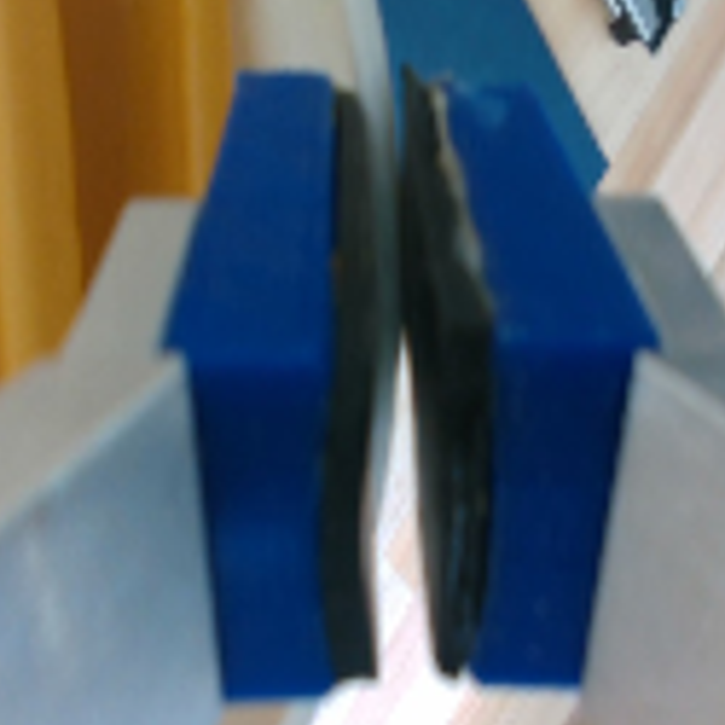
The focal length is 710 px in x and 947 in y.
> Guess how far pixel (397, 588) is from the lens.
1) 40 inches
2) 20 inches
2) 20 inches
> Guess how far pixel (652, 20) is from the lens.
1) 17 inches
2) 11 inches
1) 17 inches
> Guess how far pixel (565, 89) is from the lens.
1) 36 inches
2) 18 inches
2) 18 inches
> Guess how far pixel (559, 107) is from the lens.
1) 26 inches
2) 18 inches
2) 18 inches
